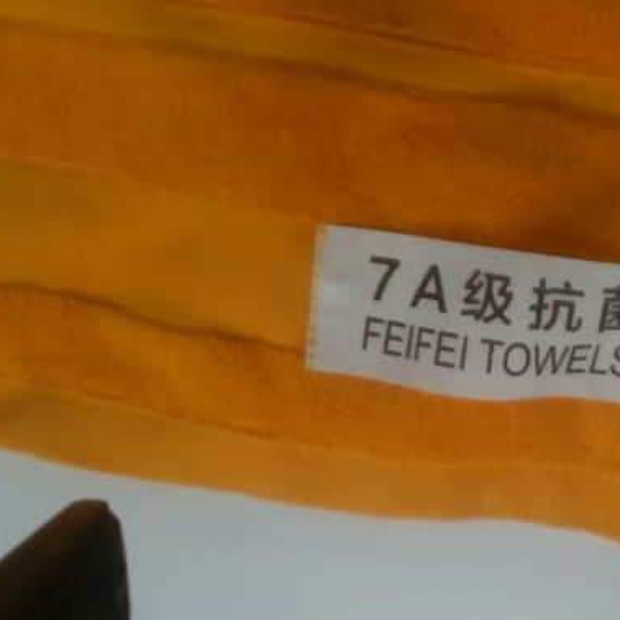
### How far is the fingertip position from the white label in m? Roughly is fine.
It's 0.08 meters.

